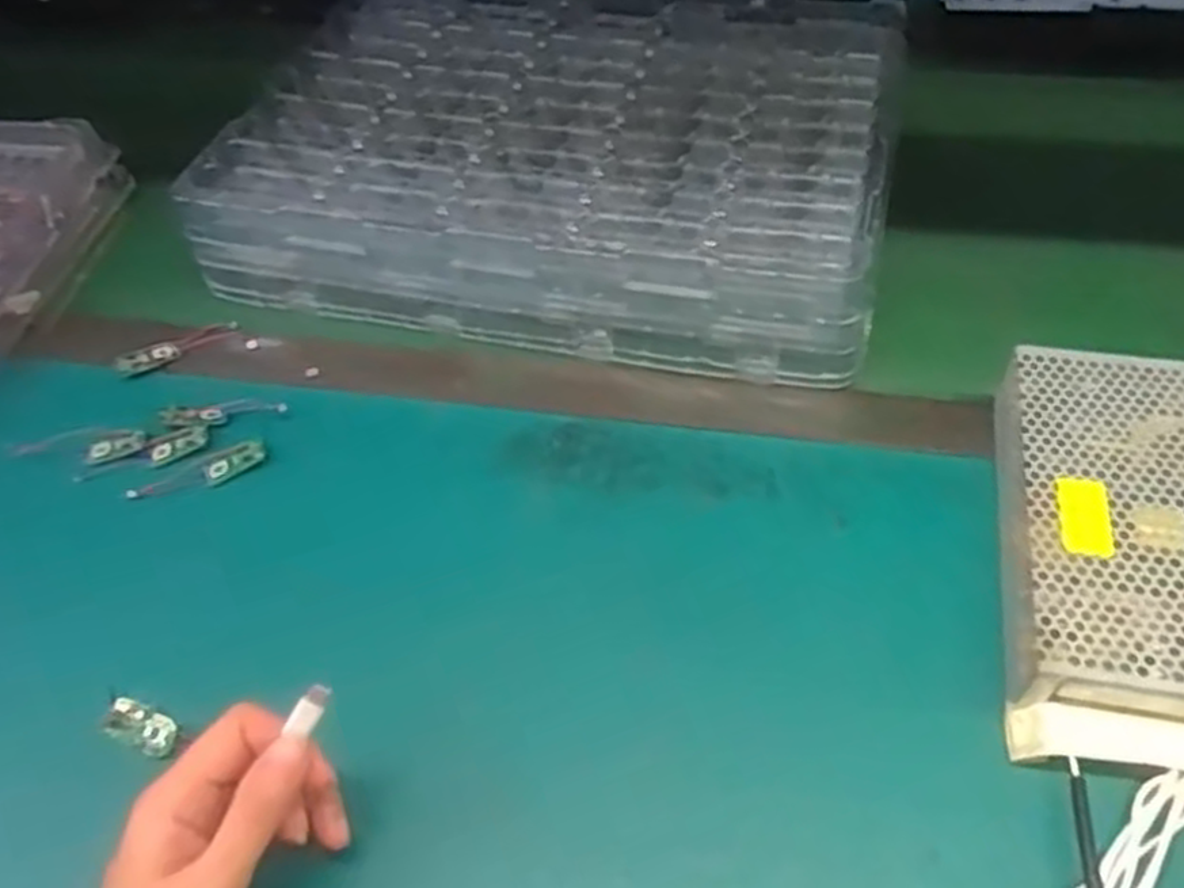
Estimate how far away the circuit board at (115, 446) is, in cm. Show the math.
Endpoints: (84, 455), (146, 437)
Real span ~ 3.8 cm
Span in the image = sqrt((146 - 84)**2 + (455 - 437)**2) = 65 px
Focal length ~ 950 px
Depth = focal length * real span / span in the image = 950 * 3.8 / 65 = 55.5 cm
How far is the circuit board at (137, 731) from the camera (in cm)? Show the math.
Endpoints: (108, 709), (177, 747)
Real span ~ 3.7 cm
Span in the image = sqrt((177 - 108)**2 + (747 - 709)**2) = 79 px
Depth = focal length * real span / span in the image = 950 * 3.7 / 79 = 44.5 cm
